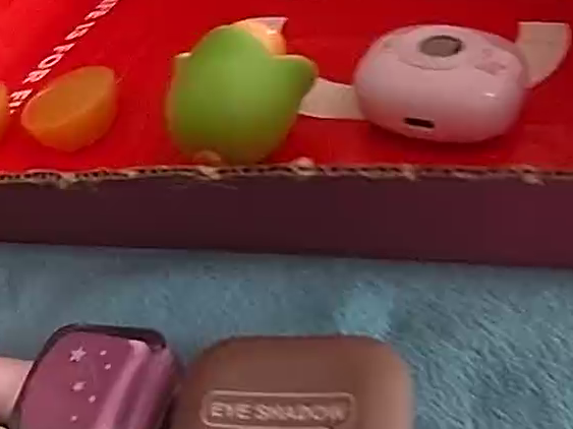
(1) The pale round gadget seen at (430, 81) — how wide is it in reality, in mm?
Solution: 50 millimeters
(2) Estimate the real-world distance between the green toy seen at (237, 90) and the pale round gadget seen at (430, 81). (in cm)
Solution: 5.4 centimeters
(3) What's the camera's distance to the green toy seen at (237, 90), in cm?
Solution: 16.6 centimeters
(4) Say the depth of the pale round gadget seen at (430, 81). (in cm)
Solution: 16.8 centimeters
